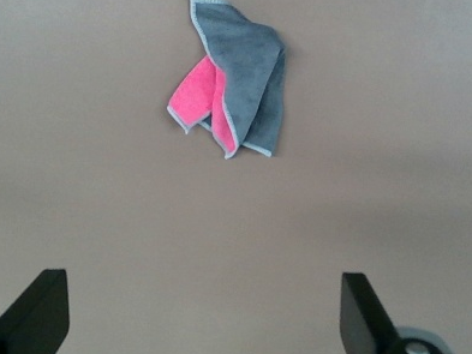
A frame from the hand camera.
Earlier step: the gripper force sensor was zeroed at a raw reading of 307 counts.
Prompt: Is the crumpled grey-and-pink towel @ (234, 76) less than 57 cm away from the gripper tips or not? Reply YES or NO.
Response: YES

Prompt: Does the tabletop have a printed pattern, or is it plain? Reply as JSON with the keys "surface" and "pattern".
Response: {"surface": "tabletop", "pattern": "plain"}

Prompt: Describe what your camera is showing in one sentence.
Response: A crumpled grey-blue and pink cloth with light blue edging lies on a plain beige-grey surface, with two dark gripper fingers at the bottom corners.

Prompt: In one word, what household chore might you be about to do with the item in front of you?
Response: Folding

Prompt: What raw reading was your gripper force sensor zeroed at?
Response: 307 counts

